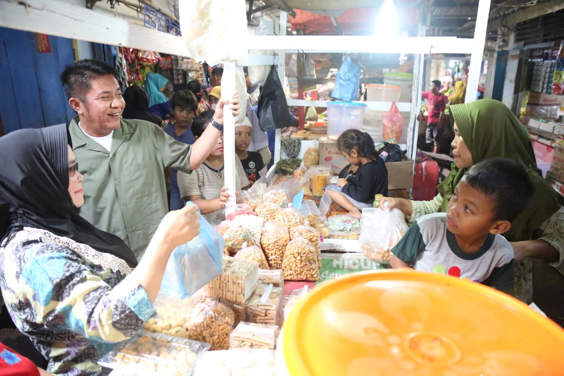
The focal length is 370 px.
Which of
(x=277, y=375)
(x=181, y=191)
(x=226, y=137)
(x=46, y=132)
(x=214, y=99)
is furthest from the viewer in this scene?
(x=214, y=99)

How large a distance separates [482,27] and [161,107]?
492 cm

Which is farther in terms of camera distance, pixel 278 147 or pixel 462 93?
pixel 462 93

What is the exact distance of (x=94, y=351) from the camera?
3.98 ft

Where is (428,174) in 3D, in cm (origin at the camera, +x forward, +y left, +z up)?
(432, -173, 16)

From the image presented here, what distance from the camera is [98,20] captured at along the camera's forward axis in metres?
1.39

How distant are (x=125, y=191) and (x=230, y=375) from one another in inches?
53.3

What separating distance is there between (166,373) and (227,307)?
303 millimetres

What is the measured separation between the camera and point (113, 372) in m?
1.08

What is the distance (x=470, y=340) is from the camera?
592 millimetres

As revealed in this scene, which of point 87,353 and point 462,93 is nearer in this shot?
point 87,353

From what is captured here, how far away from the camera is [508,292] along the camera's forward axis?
1.68 meters

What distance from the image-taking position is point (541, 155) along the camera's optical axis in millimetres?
7113

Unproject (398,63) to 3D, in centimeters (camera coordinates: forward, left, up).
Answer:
(718, -230, 245)

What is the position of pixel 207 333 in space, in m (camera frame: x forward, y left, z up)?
(1.21, 0.25, -0.48)

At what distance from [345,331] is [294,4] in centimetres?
317

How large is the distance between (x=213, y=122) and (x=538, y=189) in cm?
182

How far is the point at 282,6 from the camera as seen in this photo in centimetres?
329

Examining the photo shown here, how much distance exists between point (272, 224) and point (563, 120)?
6.69 metres

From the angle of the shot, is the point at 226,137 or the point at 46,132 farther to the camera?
the point at 226,137

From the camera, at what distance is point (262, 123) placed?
4215 mm

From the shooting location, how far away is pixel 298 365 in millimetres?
511

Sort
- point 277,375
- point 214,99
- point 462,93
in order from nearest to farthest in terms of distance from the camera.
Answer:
point 277,375
point 214,99
point 462,93
